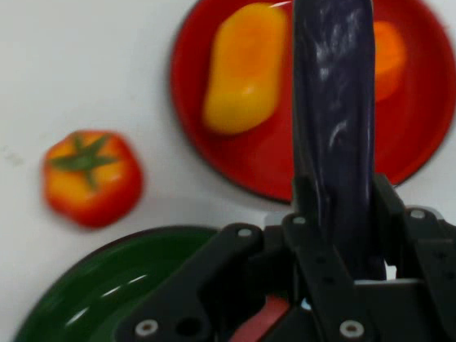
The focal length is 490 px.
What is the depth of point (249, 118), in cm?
39.9
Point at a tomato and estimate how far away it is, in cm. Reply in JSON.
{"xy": [92, 175], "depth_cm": 37.8}
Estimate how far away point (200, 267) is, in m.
0.127
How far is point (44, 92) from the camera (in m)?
0.445
